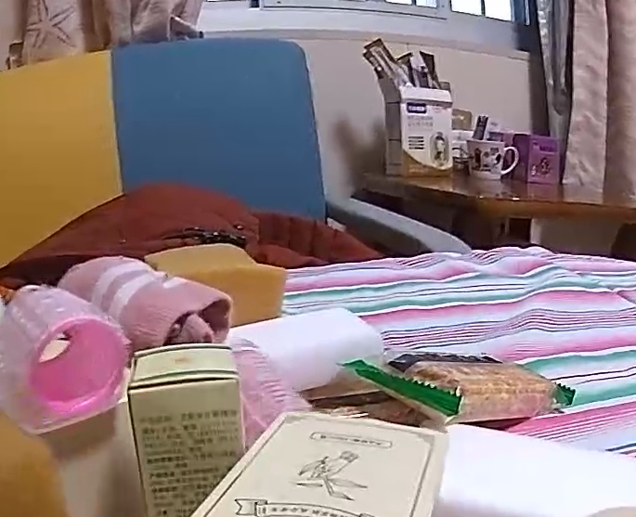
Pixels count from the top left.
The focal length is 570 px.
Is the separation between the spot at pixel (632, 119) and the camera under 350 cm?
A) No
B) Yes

B

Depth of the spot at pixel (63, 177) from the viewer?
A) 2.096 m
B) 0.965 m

B

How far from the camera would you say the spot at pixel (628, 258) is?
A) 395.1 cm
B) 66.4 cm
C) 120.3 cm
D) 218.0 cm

C

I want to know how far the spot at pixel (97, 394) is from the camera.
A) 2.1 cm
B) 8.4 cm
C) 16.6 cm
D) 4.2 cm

C

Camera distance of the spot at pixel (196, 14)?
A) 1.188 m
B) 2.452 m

A

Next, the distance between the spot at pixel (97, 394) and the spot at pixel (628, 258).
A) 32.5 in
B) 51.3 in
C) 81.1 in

B

